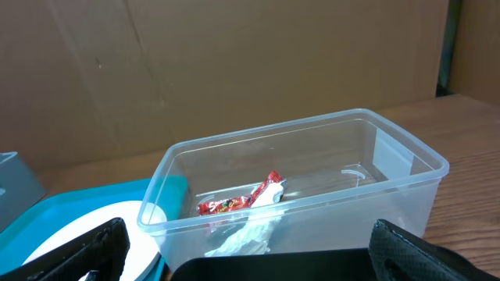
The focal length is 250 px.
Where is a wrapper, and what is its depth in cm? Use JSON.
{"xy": [243, 198], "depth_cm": 36.7}
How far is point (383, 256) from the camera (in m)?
0.086
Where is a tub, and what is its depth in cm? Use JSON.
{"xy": [312, 179], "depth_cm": 41.3}
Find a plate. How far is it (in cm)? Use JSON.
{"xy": [119, 211], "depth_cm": 39.5}
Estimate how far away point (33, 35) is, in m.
0.509
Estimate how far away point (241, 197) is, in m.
0.371
